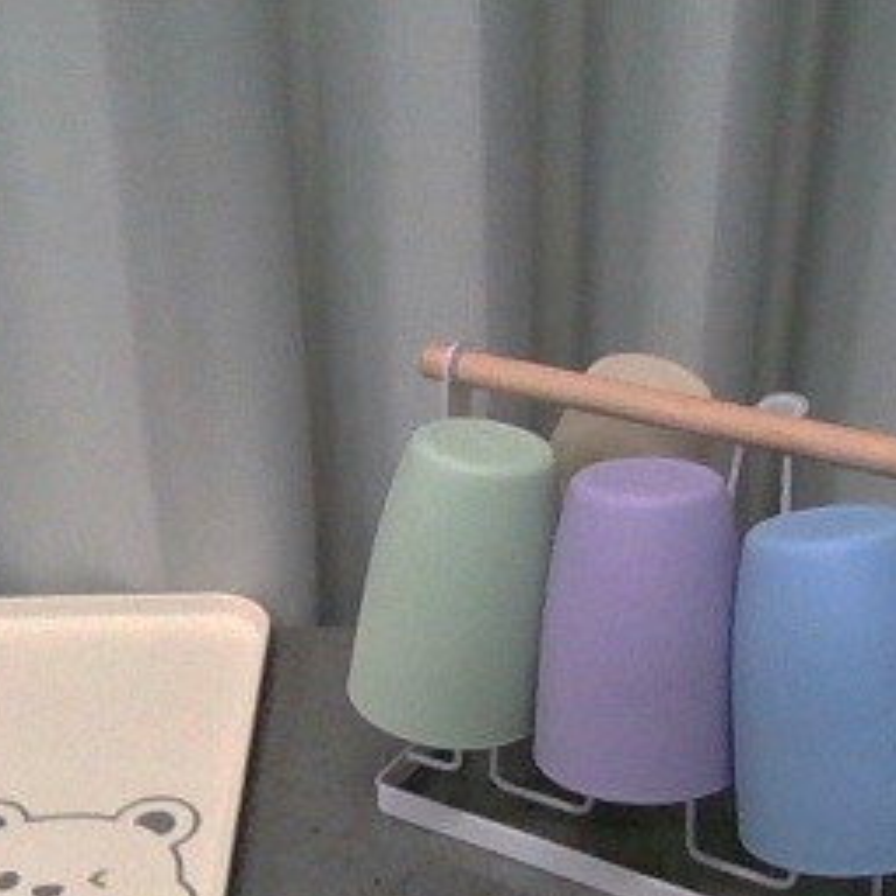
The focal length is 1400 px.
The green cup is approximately 6.6 cm in width.
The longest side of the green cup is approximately 12.0 cm.
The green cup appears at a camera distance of 50.5 cm.
